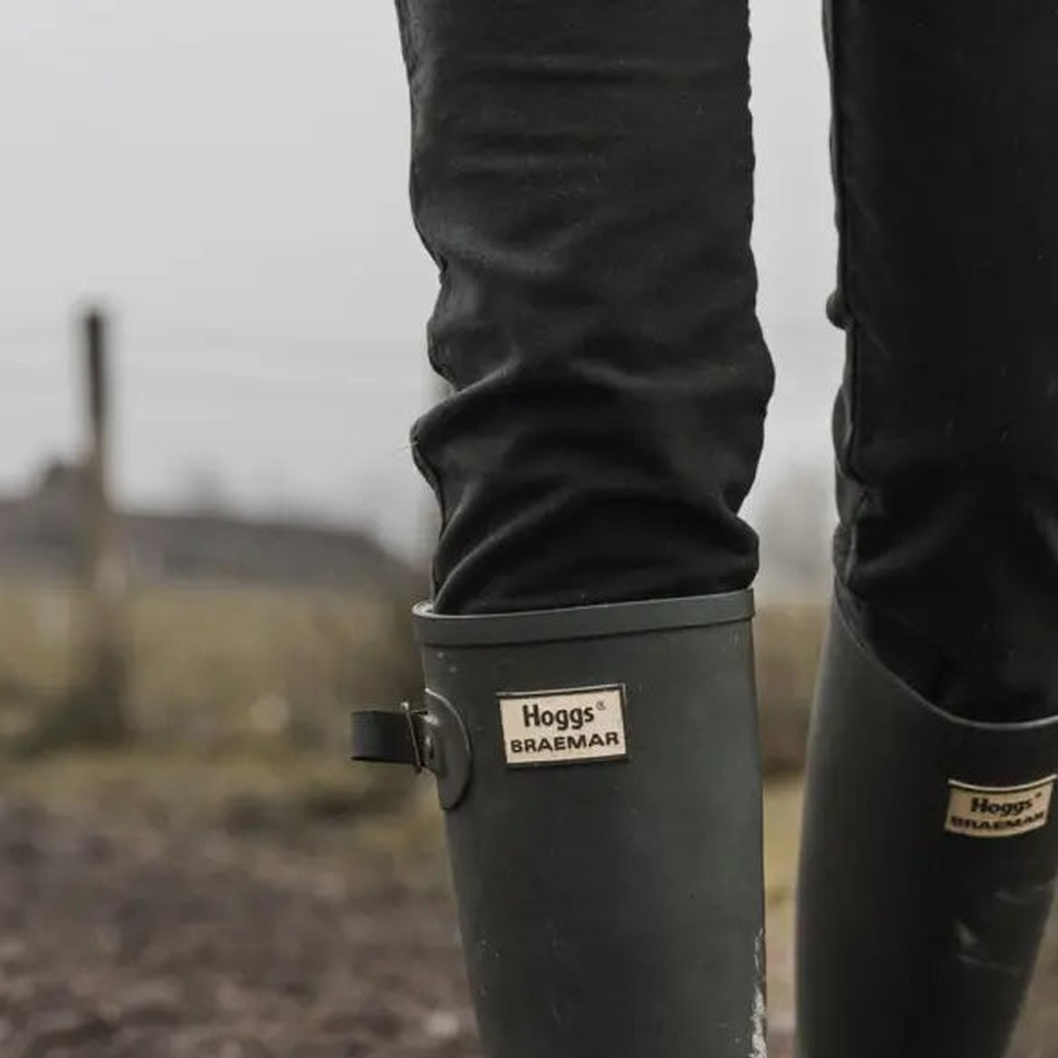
The length of the white boot label at [564, 727] is about 4 cm.
The estimated depth of the white boot label at [564, 727] from the camera is 139 cm.
